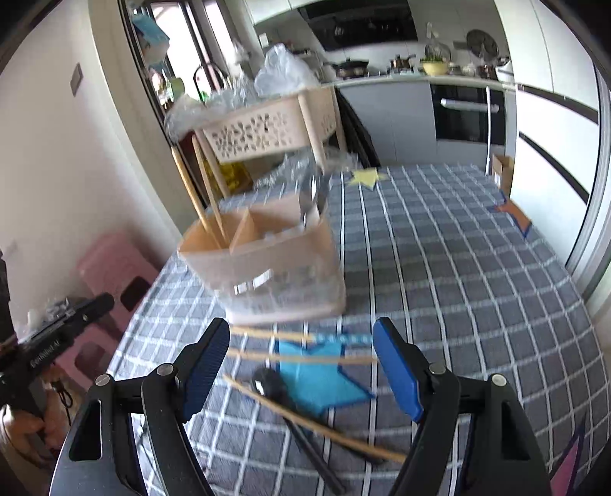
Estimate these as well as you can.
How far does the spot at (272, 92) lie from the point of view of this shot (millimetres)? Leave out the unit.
537
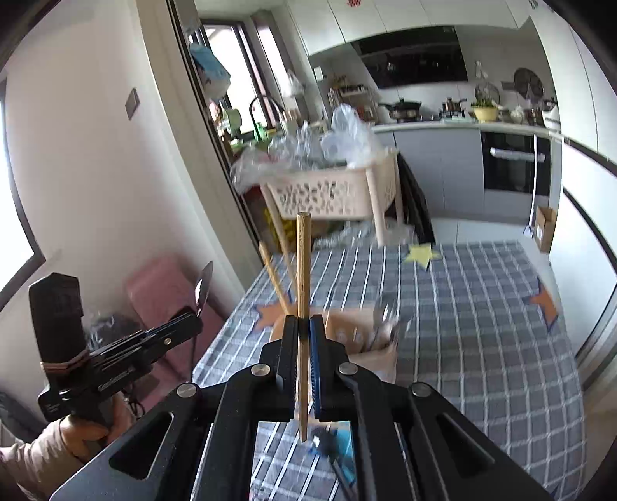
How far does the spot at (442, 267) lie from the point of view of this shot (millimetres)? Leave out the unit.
493
